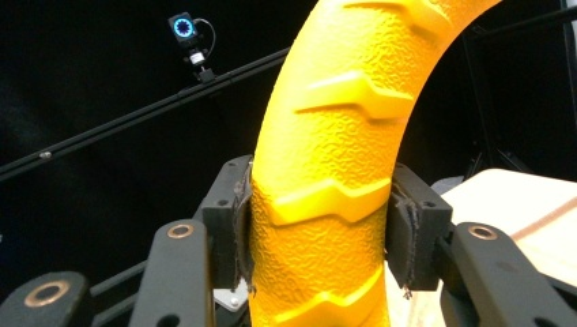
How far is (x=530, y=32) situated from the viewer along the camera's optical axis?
1.01 metres

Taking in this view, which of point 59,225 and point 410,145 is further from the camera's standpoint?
point 410,145

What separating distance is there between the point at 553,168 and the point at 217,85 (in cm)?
134.4

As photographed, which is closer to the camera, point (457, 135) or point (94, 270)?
point (94, 270)

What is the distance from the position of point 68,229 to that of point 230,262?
124.7 cm

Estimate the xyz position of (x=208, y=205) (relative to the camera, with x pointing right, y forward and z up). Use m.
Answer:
(-0.020, 0.074, -0.010)

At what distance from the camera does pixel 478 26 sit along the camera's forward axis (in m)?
1.19

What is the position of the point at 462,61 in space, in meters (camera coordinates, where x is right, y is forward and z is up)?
(0.731, 1.226, 0.428)

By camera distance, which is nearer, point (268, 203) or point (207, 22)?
point (268, 203)

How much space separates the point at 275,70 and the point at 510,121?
1003 millimetres

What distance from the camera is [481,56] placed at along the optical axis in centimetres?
120.4

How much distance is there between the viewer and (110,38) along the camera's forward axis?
969mm

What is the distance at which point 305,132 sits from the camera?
0.07m

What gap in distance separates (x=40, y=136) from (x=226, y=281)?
1.19 meters

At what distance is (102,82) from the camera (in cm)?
98.5

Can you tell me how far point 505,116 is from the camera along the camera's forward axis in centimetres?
123.5

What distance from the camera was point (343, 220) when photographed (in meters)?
0.07
